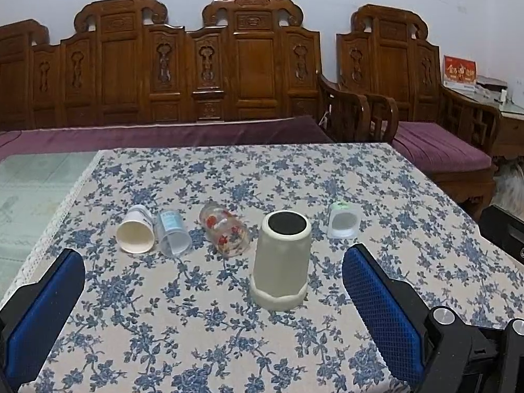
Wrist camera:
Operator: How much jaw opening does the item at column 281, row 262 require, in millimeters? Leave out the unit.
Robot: 77
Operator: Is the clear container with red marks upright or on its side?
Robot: It is lying on its side.
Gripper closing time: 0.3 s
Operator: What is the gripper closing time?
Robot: The gripper closing time is 0.3 s.
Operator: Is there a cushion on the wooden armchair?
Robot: Yes, the wooden armchair has a purple cushion on its seat.
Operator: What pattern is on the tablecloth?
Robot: The tablecloth has a blue floral pattern on a pale background.
